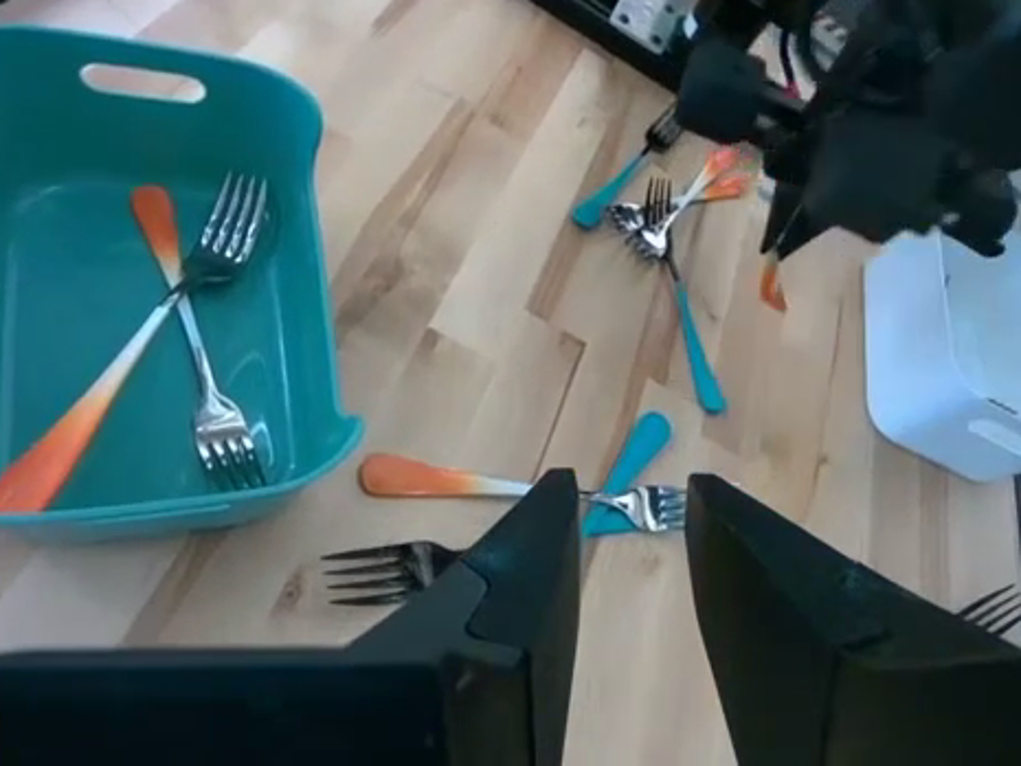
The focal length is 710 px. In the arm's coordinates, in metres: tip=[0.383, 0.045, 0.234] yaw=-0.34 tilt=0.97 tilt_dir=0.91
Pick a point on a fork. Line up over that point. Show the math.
Fork: at (20, 492)
Where the gripper would land: (358, 700)
Error right in the picture ~ -0.128 m
Error up in the picture ~ 0.050 m
Picture right, in the arm's axes = (cos(yaw), sin(yaw)) = (cos(-0.34), sin(-0.34)) = (0.943, -0.333)
Picture up, in the arm's axes = (-sin(yaw), cos(yaw)) = (0.333, 0.943)
Move = error right * picture right + error up * picture up = -0.128 * (0.943, -0.333) + 0.050 * (0.333, 0.943) = (-0.104, 0.090) m
New position = tip + move = (0.383, 0.045) + (-0.104, 0.090) = (0.279, 0.135) m
Distance to move = sqrt((-0.104)**2 + 0.090**2) = 0.138 m
Already lined up (within 0.02 m)? 0.138 >= 0.02, so no
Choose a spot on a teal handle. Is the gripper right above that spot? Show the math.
Teal handle: at (587, 216)
Where the gripper would land: (358, 700)
Error right in the picture ~ 0.102 m
Error up in the picture ~ 0.301 m
Picture right, in the arm's axes = (cos(yaw), sin(yaw)) = (cos(-0.34), sin(-0.34)) = (0.943, -0.333)
Picture up, in the arm's axes = (-sin(yaw), cos(yaw)) = (0.333, 0.943)
Move = error right * picture right + error up * picture up = 0.102 * (0.943, -0.333) + 0.301 * (0.333, 0.943) = (0.196, 0.250) m
New position = tip + move = (0.383, 0.045) + (0.196, 0.250) = (0.579, 0.295) m
Distance to move = sqrt(0.196**2 + 0.250**2) = 0.318 m
Lined up (within 0.02 m)? 0.318 >= 0.02, so no
